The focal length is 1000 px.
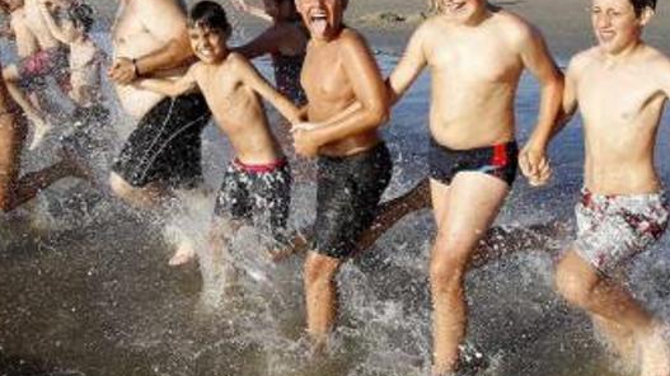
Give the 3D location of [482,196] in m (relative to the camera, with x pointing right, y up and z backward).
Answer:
(0.64, -0.04, -4.32)

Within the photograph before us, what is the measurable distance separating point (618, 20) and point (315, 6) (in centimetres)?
137

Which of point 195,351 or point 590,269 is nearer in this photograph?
point 590,269

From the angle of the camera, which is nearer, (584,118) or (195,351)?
(584,118)

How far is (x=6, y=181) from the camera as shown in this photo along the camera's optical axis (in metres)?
6.86

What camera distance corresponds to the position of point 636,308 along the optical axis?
418 centimetres

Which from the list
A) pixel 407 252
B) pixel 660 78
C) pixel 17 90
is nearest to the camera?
pixel 660 78

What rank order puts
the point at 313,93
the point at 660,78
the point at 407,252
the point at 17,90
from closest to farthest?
the point at 660,78 < the point at 313,93 < the point at 407,252 < the point at 17,90

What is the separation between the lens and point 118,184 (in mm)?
6070

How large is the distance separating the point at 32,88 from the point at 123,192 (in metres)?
3.90

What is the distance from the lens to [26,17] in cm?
939

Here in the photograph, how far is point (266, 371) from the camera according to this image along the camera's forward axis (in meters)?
4.78

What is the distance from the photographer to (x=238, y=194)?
5410 millimetres

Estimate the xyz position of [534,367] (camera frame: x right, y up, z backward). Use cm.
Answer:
(93, -83, -466)

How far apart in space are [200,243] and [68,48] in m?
4.22

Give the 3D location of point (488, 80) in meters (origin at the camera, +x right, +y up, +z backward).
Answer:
(0.67, 0.47, -4.33)

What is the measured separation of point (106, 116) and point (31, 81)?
1.57 metres

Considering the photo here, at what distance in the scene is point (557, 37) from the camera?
18881 mm

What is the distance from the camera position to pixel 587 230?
160 inches

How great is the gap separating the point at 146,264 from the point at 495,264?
7.50 feet

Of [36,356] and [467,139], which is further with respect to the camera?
[36,356]

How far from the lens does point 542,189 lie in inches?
311

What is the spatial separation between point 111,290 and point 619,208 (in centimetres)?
334
